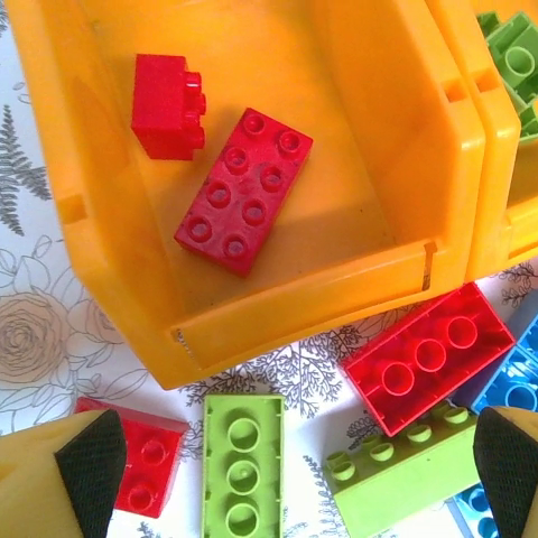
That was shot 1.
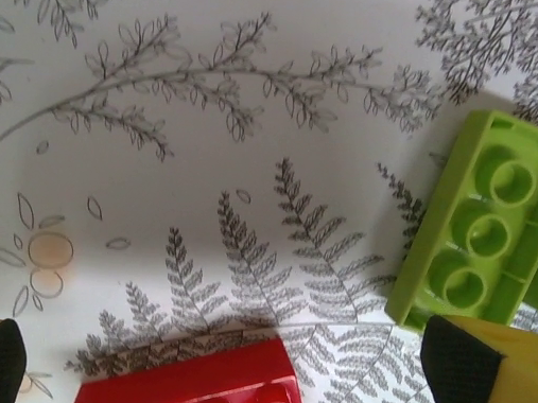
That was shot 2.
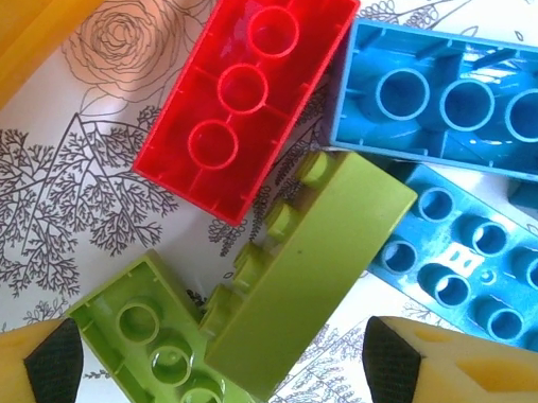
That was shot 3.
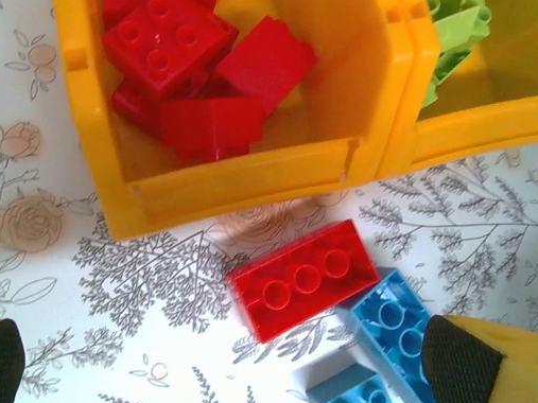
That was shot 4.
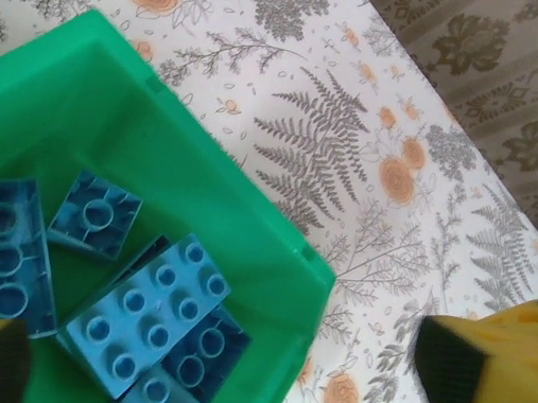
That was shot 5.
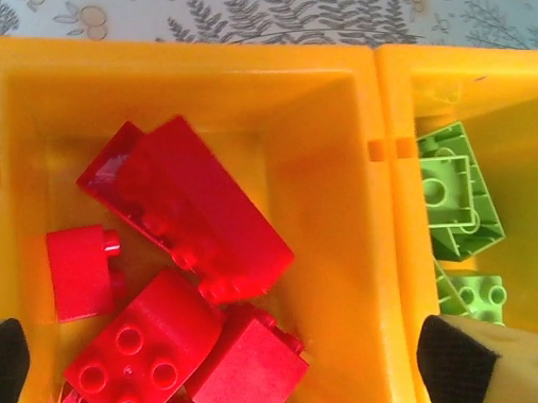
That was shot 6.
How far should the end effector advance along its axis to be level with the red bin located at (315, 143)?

77 millimetres

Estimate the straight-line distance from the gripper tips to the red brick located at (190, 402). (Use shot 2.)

30 millimetres

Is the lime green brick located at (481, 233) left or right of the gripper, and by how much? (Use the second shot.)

right 73 millimetres

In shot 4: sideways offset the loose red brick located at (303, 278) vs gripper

right 39 millimetres

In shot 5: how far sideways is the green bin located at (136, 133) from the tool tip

left 33 millimetres

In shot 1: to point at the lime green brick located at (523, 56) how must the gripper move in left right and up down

right 92 millimetres / up 73 millimetres

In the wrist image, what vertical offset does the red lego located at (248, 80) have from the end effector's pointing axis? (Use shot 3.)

up 50 millimetres

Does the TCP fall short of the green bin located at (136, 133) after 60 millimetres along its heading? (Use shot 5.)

yep

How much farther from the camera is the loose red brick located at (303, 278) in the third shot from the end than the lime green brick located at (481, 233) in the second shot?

73 millimetres

